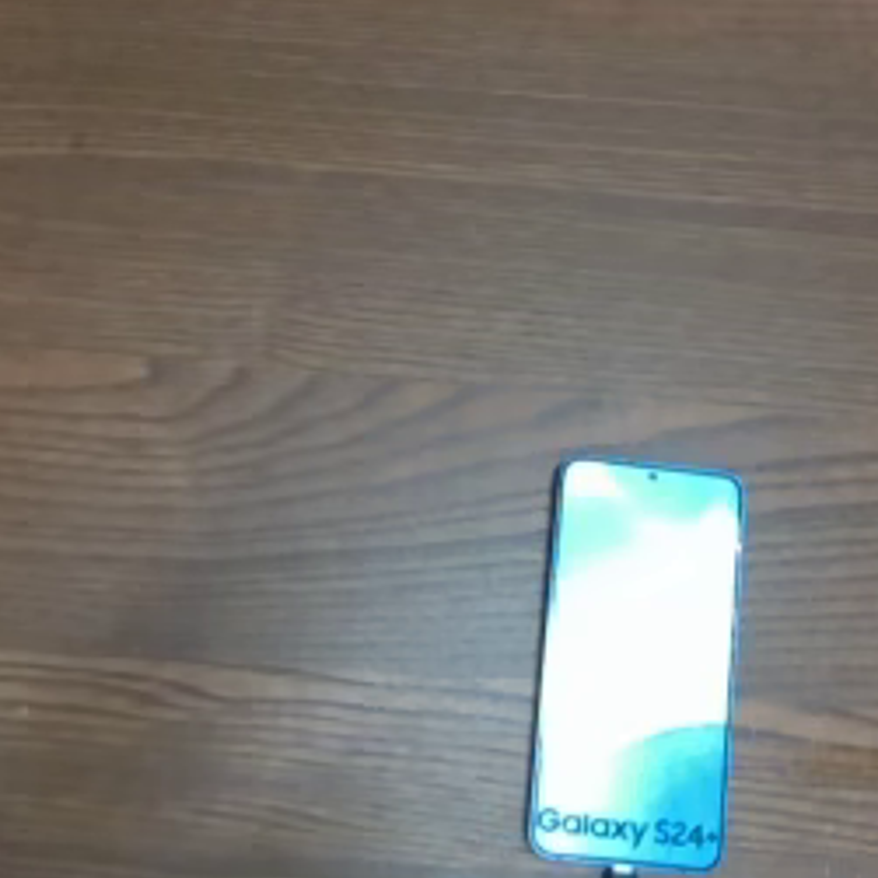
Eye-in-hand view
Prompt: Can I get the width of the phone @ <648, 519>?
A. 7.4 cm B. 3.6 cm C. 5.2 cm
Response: A

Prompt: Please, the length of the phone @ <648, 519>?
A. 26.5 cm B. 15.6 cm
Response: B

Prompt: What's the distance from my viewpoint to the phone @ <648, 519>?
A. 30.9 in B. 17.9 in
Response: B

